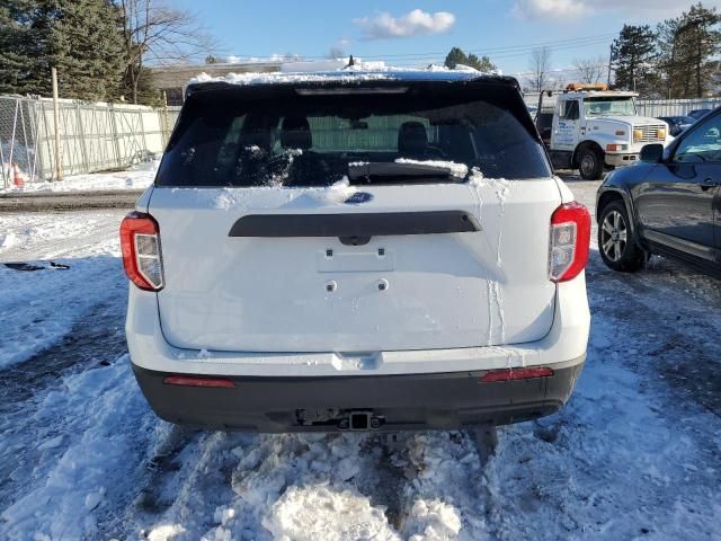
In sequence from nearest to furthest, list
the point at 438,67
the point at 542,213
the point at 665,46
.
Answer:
the point at 542,213, the point at 438,67, the point at 665,46

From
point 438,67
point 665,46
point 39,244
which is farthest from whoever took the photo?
point 665,46

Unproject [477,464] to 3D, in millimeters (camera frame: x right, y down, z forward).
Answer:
(571, 952, 3068)

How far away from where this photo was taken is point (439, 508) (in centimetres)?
271

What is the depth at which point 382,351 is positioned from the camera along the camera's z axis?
8.16 ft

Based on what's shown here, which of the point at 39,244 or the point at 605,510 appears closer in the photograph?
the point at 605,510

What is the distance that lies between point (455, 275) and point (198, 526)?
153 centimetres

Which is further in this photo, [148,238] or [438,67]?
[438,67]

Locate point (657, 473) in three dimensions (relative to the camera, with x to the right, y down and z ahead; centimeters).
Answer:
(141, 96, 297)

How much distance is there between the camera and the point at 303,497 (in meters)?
2.80

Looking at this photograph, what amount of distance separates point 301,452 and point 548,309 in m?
1.47

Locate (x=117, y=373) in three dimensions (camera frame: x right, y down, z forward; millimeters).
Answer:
(-1669, 709, 4305)

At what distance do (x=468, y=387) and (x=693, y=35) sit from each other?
72.3 metres

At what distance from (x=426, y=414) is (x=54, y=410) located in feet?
8.17

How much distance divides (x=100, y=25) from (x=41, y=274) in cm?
2706

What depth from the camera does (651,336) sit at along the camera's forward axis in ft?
15.6

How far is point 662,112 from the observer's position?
5162 cm

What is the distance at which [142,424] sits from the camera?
3.57 meters

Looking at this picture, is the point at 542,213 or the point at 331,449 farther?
the point at 331,449

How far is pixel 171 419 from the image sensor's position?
2658mm

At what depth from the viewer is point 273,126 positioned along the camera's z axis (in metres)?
2.68

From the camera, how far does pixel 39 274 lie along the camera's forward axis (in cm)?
717

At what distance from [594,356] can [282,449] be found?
2340 millimetres
